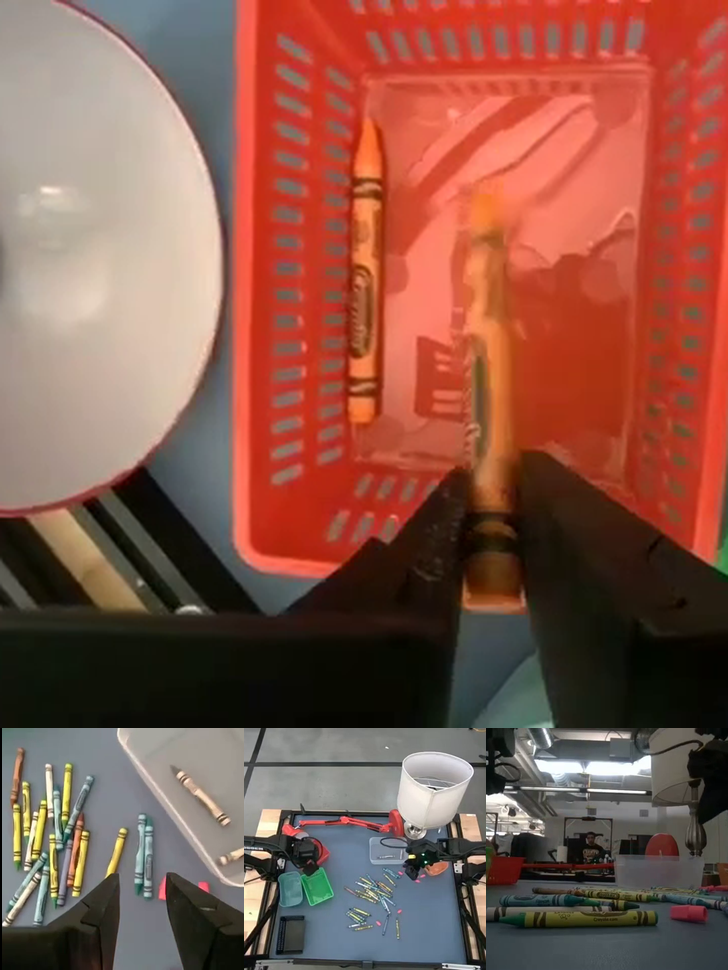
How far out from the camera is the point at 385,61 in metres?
0.193

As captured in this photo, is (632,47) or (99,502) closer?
(632,47)

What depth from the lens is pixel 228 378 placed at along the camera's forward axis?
23.0cm

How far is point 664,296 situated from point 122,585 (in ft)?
0.661

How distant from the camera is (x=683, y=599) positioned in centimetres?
5.8

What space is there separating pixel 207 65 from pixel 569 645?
0.210 meters

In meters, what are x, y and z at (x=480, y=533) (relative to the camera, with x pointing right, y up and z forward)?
(0.017, -0.025, 0.095)

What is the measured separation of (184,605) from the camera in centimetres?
22.7

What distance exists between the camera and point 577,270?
0.191m

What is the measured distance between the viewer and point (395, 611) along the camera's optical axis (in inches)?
2.23

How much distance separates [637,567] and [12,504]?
0.153m

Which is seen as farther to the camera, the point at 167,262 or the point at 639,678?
the point at 167,262

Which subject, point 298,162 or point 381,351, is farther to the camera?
point 381,351

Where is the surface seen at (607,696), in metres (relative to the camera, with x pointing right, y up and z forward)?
(0.025, -0.034, 0.065)

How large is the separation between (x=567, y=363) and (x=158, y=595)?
0.521ft

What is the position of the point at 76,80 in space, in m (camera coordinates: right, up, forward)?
(-0.079, 0.078, 0.186)

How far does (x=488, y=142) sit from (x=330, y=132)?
4.7 cm

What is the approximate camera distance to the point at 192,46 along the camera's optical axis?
8.69 inches

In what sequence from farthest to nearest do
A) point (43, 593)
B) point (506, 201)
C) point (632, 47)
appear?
point (43, 593), point (506, 201), point (632, 47)

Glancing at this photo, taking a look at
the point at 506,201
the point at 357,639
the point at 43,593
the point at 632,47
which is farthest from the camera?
the point at 43,593

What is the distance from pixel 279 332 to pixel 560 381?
0.282ft

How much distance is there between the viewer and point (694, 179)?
0.487ft

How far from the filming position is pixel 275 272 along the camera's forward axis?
0.171m
